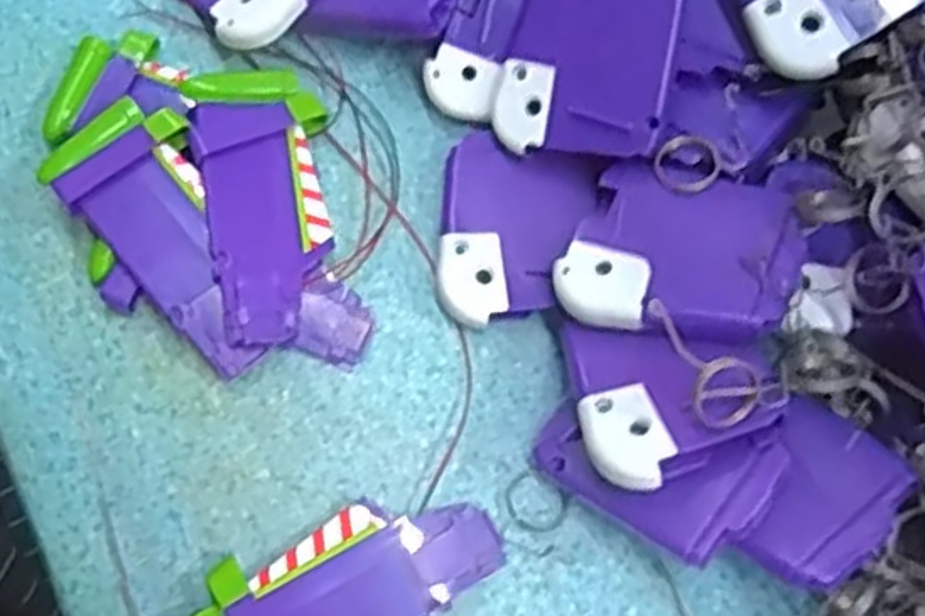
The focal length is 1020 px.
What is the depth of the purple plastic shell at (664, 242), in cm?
28.8
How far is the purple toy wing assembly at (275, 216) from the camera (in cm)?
31.8
